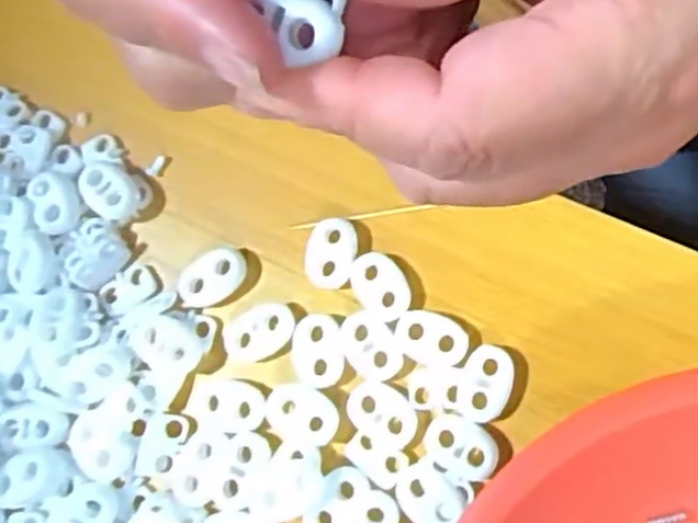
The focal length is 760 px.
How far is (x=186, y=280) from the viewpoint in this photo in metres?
0.259

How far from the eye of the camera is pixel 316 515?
9.34 inches

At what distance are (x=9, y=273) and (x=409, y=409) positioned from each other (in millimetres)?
138

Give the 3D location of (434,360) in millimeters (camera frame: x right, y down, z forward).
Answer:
(27, 29, 233)

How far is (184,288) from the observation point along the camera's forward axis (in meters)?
0.259

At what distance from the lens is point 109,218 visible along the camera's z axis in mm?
273

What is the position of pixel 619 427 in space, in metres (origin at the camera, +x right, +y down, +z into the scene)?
(0.072, 0.044, 0.196)

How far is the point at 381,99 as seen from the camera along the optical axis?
0.125 meters

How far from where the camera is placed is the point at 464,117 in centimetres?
11.9

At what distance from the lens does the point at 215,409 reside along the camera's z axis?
0.820 ft

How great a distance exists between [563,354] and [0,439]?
17.7 centimetres

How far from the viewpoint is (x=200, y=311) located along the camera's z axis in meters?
0.261

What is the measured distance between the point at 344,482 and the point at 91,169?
13.1cm

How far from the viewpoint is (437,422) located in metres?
0.231

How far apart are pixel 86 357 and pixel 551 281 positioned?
147 millimetres

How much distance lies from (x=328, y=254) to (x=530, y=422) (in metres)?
0.081

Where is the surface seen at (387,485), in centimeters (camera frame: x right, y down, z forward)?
(1.4, 6.5, 23.3)
